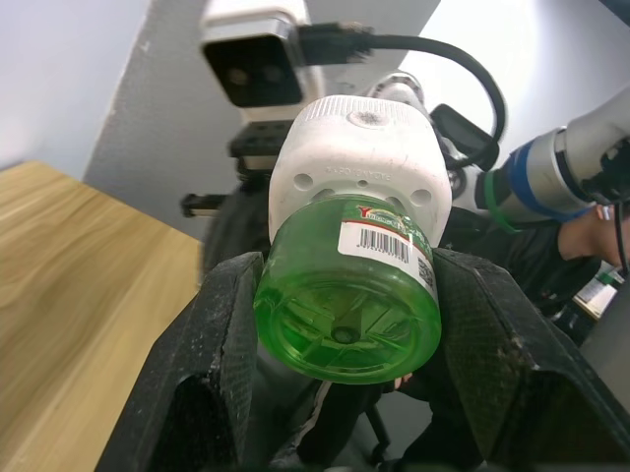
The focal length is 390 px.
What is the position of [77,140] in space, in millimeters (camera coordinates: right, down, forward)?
(-381, -151, 624)

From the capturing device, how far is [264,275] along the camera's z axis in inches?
3.51

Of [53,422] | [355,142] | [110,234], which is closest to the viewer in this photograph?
[355,142]

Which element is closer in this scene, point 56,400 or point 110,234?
point 56,400

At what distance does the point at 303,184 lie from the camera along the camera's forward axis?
4.37 inches

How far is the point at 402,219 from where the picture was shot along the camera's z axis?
94 millimetres

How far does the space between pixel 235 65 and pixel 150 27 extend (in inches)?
21.81

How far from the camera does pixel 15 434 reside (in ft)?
0.79

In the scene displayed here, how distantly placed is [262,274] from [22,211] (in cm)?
43.5

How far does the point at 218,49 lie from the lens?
0.15 metres

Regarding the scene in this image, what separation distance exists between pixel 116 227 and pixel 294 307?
45.5cm

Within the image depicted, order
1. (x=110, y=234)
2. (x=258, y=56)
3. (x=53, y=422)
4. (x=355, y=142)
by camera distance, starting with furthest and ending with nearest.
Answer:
(x=110, y=234) > (x=53, y=422) > (x=258, y=56) > (x=355, y=142)

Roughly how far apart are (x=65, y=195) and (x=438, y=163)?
49.8 cm

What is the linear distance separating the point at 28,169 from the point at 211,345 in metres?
0.55

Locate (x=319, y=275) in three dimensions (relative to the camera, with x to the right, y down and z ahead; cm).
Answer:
(0.1, 0.9, 7.9)

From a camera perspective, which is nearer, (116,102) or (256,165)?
(256,165)

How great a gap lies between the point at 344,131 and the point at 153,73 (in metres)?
0.64

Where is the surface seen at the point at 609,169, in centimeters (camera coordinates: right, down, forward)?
(18.0, -3.9, 23.3)

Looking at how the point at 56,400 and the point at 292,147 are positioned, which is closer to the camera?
the point at 292,147

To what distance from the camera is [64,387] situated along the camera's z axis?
278 millimetres

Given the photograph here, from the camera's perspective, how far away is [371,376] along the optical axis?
0.317 feet

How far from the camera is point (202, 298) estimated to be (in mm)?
74

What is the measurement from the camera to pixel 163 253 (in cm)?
48.3
